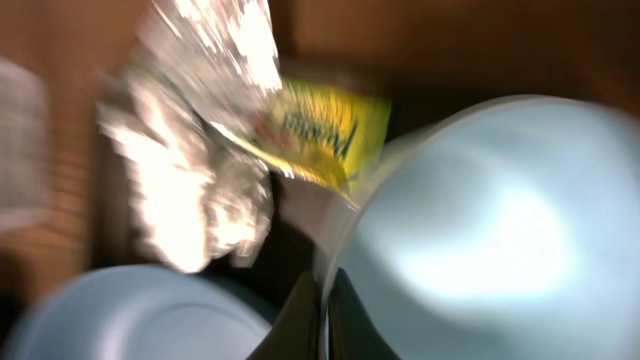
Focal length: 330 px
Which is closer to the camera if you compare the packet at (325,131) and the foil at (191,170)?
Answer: foil
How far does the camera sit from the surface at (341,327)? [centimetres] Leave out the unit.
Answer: 6.4
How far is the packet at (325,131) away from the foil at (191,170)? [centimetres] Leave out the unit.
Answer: 7.6
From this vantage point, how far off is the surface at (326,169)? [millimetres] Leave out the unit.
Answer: 178
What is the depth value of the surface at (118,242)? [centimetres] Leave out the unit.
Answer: 23.3
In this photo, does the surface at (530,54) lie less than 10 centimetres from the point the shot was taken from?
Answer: no
